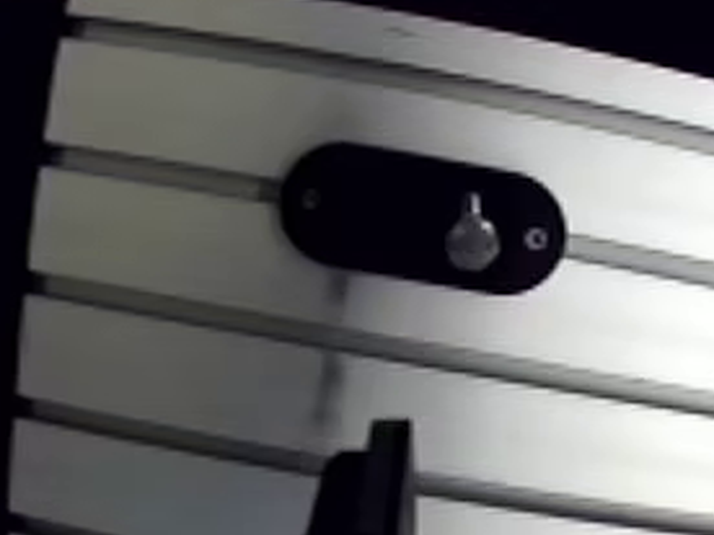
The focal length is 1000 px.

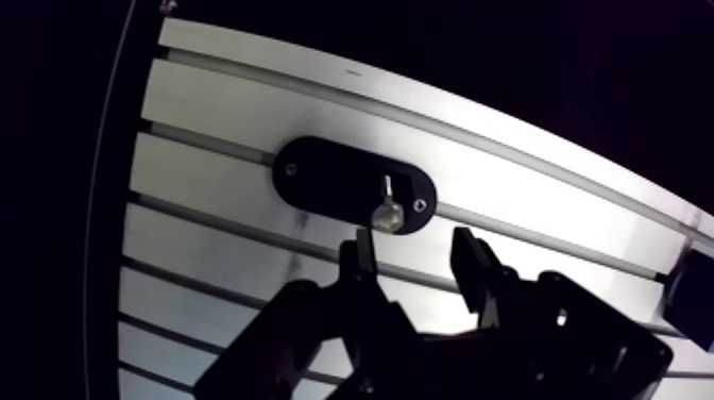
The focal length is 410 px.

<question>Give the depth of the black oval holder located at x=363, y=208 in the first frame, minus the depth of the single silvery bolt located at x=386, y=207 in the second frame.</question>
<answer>5.7 in</answer>
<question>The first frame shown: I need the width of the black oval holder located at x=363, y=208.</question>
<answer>1.8 in</answer>
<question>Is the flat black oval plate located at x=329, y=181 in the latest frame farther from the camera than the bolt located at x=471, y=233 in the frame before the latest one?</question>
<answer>No</answer>
